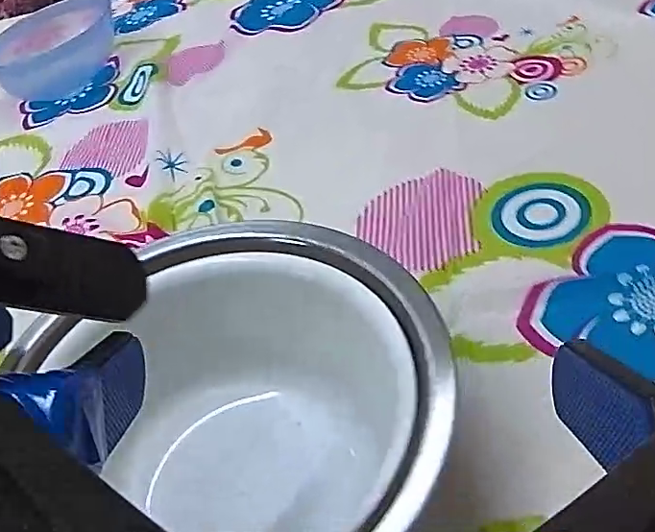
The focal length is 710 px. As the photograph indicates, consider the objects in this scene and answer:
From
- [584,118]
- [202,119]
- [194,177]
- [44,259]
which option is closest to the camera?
[44,259]

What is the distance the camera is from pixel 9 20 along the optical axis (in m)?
0.638

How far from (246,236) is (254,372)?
42 mm

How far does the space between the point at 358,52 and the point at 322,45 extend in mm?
28

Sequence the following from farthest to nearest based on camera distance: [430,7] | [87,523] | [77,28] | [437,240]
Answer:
1. [77,28]
2. [430,7]
3. [437,240]
4. [87,523]

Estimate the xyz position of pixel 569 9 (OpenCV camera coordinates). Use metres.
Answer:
(0.146, -0.152, 0.396)

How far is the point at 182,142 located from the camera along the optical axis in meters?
0.380

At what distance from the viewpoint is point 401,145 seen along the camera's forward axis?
0.335m

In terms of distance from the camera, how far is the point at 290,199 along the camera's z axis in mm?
326

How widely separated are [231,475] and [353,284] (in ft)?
0.247

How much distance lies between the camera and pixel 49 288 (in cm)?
13.1

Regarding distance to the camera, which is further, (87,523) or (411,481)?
(411,481)

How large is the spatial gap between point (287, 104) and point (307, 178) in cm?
7.2

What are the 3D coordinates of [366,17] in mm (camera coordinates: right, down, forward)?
(25, -160, 446)

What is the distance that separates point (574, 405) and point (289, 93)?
303mm

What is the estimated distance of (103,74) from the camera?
47.4 centimetres

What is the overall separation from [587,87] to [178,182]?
211mm

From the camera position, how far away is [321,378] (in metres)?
0.209

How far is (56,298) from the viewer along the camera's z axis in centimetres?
13.2

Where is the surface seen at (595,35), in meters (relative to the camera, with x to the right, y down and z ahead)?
(0.151, -0.127, 0.369)

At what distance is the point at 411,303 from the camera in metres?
0.181

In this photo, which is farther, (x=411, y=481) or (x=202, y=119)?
(x=202, y=119)

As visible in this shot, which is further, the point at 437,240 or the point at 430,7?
the point at 430,7
